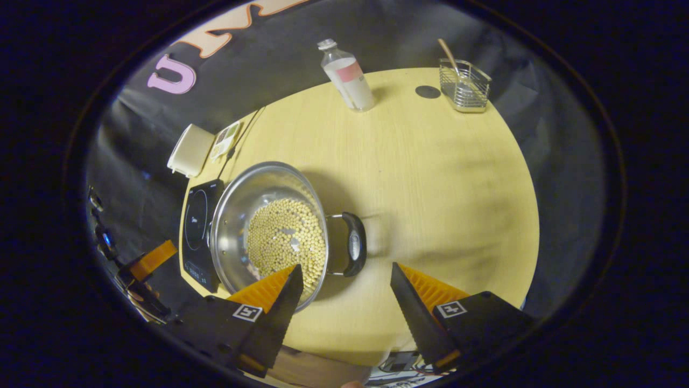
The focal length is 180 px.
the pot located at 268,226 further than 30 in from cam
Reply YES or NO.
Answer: NO.
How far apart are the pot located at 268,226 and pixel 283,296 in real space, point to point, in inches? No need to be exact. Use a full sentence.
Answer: A string stretched from the pot located at 268,226 to pixel 283,296 would measure 9 in.
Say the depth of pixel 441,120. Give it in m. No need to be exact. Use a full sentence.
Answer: Looking through the camera, pixel 441,120 is about 0.24 m away.
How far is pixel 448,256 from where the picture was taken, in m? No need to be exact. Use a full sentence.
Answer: Pixel 448,256 has a depth from the camera of 0.19 m.
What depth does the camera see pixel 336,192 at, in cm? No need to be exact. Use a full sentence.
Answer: The distance from the camera to pixel 336,192 is 28 cm.
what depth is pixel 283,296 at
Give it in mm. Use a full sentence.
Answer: From the viewpoint of this photo, pixel 283,296 is 90 mm away.
